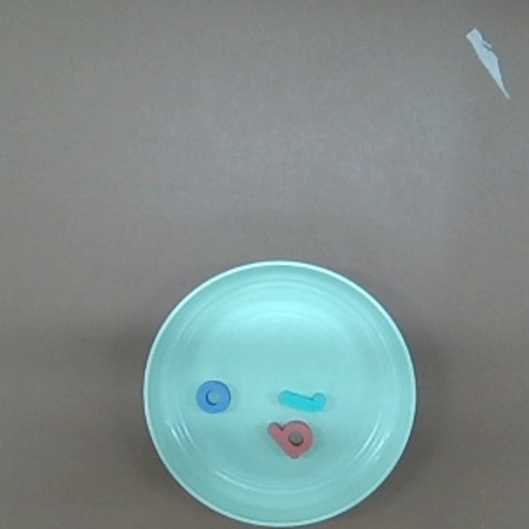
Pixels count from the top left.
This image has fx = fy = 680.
Edge to edge, how wide is the green plate? -> Roughly 197 mm.
Measure the green plate at 304,351 to the white scrap at 484,48, straight line. -> Roughly 254 mm.
